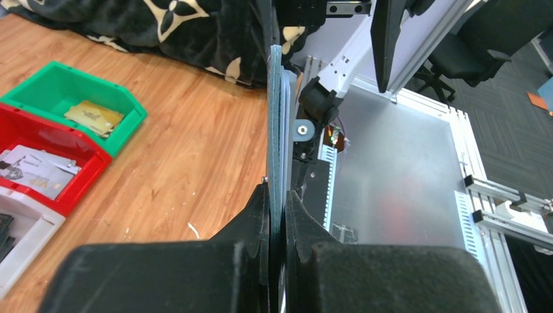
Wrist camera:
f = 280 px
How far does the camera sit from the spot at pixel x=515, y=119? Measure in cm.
280.1 cm
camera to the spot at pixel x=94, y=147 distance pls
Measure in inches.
18.5 in
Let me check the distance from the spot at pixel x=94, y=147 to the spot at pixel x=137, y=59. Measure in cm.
31.2 cm
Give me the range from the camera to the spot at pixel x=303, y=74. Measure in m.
0.844 m
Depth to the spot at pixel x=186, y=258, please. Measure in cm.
3.3 cm
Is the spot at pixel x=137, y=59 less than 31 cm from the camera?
No
